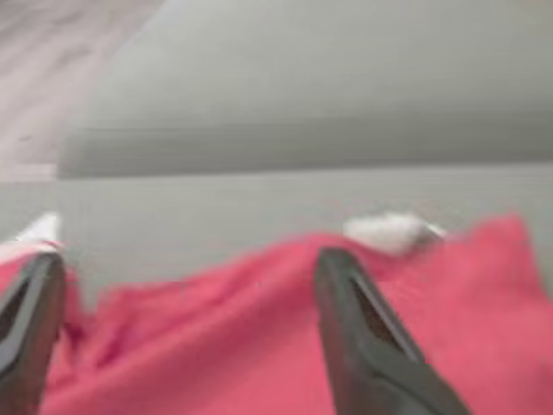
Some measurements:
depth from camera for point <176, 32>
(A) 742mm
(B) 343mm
A
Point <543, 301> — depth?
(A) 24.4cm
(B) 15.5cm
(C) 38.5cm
A
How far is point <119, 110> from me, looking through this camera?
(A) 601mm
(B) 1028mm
A
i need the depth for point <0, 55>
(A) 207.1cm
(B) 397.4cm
A
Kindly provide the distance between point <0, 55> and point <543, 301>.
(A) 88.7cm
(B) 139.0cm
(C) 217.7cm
C
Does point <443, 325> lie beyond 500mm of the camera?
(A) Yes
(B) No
B
